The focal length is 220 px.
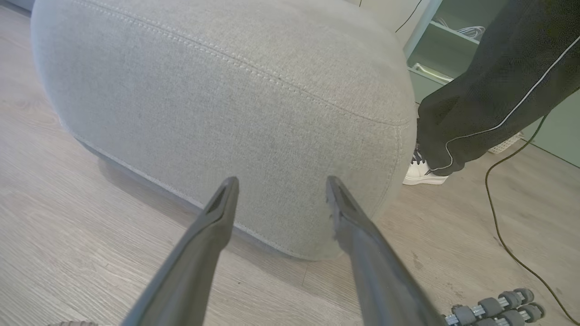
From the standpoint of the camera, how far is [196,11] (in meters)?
0.243

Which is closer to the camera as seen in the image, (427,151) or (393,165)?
(393,165)

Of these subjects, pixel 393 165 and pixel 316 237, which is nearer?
pixel 393 165

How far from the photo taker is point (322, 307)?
0.384 metres

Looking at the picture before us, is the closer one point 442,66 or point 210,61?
point 210,61

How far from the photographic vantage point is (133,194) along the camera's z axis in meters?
0.438

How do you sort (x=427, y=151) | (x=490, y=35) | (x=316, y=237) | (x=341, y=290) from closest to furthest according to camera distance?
(x=316, y=237)
(x=341, y=290)
(x=490, y=35)
(x=427, y=151)

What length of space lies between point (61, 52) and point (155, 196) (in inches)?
11.11

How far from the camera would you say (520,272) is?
0.568m

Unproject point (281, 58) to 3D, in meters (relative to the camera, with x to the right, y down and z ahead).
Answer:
(-0.007, -0.098, 0.220)

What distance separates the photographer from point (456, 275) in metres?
0.507

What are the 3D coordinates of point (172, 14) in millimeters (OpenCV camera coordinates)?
(-125, -155, 235)

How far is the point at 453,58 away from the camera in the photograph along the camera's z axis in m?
1.238

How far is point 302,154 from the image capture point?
0.736 feet

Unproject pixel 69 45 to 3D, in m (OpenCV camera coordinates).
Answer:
(-0.270, -0.138, 0.259)

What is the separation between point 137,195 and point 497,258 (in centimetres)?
91.6

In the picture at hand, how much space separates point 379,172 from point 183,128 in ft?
0.736

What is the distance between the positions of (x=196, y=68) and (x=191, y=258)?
8.17 inches

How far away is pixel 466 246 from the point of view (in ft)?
1.923

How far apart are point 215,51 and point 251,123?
0.079m

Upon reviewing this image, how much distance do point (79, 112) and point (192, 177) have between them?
0.665ft

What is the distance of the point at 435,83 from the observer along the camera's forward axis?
4.218 ft

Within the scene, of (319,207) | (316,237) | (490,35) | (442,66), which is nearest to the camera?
(319,207)
